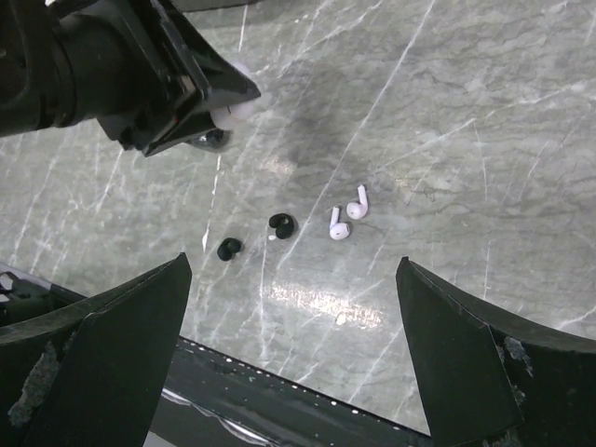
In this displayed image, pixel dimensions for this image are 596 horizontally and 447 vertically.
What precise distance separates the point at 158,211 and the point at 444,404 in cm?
41.6

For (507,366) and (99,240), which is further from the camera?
(99,240)

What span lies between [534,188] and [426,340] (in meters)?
0.224

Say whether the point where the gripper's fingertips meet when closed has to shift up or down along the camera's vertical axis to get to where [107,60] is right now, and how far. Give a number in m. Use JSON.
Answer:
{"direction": "up", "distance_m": 0.107}

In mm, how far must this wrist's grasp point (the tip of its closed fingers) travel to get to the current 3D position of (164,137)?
159

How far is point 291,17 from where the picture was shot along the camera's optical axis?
38.3 centimetres

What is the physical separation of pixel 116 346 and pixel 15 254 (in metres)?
0.642

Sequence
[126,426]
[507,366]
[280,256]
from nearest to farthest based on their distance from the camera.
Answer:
[507,366] → [126,426] → [280,256]

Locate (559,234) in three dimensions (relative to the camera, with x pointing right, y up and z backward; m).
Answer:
(0.189, -0.009, -0.270)

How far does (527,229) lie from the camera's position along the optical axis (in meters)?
0.279

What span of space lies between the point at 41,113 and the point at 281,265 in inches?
9.42

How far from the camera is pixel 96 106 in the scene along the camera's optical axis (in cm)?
20.3

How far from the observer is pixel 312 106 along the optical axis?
366mm

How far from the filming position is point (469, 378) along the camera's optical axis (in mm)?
84

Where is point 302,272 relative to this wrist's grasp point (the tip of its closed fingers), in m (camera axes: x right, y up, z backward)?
(0.003, -0.031, -0.210)

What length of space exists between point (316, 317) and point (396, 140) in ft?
0.591

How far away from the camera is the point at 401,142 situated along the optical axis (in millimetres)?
325

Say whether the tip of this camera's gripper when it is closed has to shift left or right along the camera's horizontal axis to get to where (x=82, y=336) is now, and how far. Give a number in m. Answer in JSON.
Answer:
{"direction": "left", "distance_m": 0.043}

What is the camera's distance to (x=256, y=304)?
0.379 meters

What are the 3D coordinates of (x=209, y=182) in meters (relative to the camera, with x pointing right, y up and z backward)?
(-0.109, 0.044, -0.416)

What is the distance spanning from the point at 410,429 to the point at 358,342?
82 millimetres

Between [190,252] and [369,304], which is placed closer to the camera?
[369,304]

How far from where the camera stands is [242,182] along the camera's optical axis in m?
0.397

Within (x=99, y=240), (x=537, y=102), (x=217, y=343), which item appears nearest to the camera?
(x=537, y=102)

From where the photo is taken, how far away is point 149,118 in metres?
0.233

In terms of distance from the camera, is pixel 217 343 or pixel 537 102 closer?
pixel 537 102

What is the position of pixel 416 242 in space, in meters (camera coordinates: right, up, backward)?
(0.096, -0.018, -0.314)
